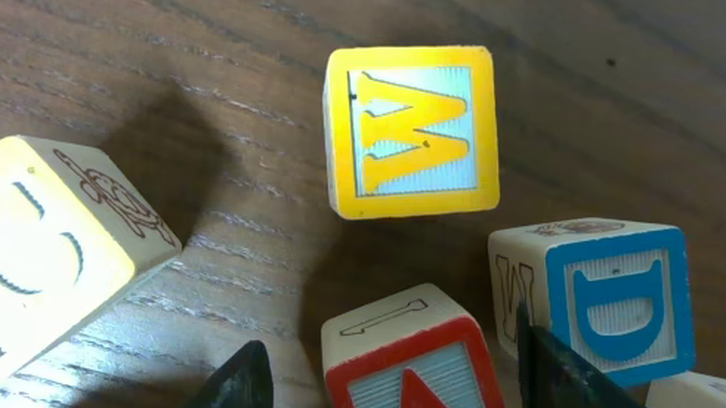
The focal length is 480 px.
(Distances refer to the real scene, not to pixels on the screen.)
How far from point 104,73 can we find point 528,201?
0.105m

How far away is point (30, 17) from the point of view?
107 mm

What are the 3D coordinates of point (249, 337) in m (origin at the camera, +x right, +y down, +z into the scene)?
(-0.027, 0.032, 0.114)

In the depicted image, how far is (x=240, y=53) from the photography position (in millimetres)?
112

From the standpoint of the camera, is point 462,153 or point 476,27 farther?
point 476,27

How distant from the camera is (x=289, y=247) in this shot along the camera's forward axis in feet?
0.375

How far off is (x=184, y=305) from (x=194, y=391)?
0.020 m

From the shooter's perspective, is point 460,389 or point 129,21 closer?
point 460,389

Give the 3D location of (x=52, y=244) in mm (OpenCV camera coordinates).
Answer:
(-50, 7, 79)

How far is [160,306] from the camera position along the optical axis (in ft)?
0.366

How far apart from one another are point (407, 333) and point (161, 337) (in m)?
0.060

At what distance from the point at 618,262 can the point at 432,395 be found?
44 mm

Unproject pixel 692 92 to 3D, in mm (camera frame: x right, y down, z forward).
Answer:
(90, -30, 125)

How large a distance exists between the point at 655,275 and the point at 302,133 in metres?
0.081

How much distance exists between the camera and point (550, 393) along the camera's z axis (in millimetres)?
80

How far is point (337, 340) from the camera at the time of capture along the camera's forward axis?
9.7 centimetres

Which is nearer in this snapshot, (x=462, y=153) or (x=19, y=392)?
(x=462, y=153)

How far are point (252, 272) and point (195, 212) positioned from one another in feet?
0.062

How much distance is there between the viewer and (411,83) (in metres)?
0.085

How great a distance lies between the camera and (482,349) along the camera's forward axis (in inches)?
3.43

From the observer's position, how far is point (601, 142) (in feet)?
0.402
